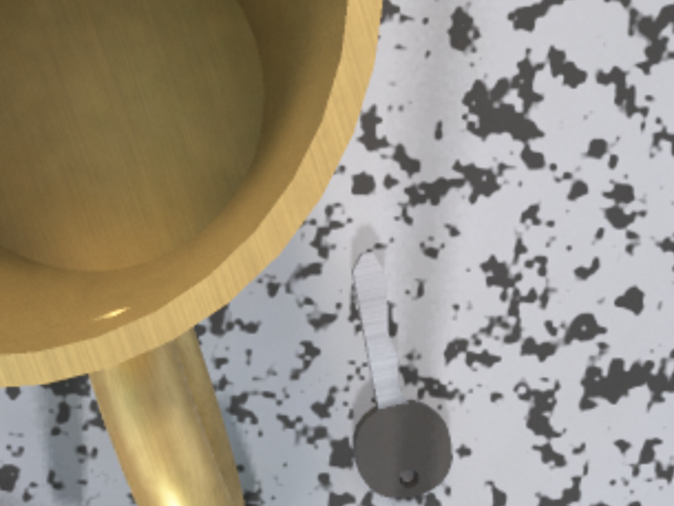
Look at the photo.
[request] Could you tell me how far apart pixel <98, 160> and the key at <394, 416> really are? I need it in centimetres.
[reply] 7.7 cm
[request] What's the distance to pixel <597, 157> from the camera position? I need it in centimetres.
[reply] 16.3 cm
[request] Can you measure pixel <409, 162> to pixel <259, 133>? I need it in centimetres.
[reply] 3.1 cm
